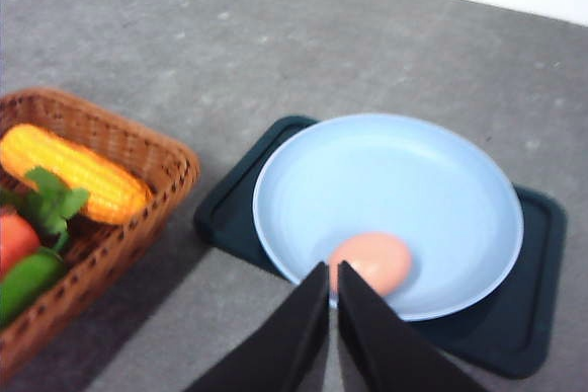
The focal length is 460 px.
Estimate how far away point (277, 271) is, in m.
0.329
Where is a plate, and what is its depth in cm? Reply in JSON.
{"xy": [400, 175], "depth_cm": 39.2}
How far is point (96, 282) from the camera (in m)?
0.265
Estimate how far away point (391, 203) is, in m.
0.375
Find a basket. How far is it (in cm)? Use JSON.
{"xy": [101, 251], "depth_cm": 27.1}
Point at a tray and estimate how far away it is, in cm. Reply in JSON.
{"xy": [501, 333], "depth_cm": 30.2}
